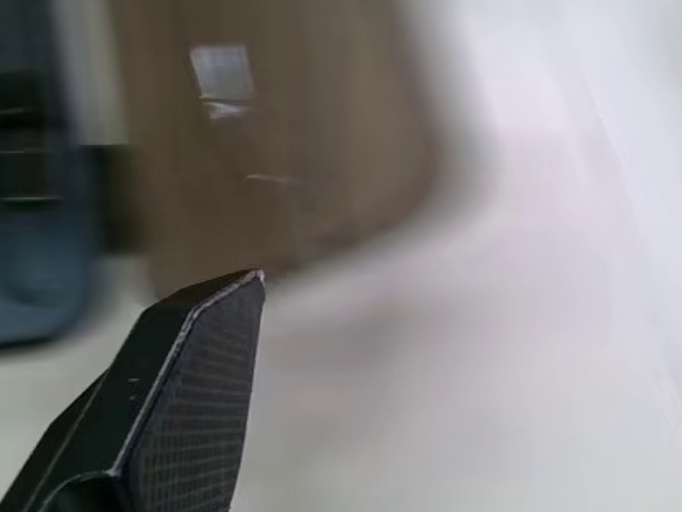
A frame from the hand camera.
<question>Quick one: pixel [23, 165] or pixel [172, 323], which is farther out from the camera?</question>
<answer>pixel [23, 165]</answer>
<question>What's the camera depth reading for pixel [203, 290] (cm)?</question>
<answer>8.9</answer>
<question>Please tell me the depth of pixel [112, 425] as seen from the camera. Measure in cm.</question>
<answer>6.2</answer>
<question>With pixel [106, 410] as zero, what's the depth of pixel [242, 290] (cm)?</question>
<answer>2.9</answer>
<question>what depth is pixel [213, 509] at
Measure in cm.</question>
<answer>7.8</answer>
